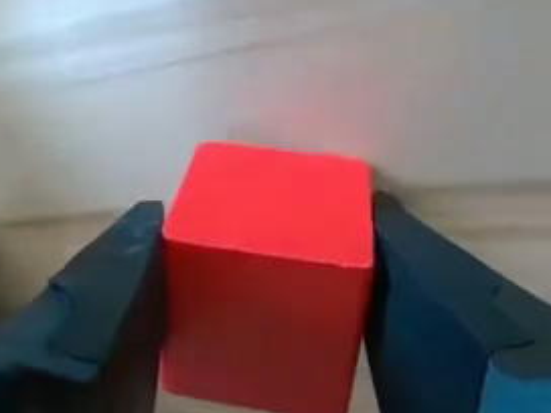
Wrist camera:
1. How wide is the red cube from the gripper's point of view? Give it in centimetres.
2.7
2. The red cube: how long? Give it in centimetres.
3.9
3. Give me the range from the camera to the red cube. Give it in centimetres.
8.5
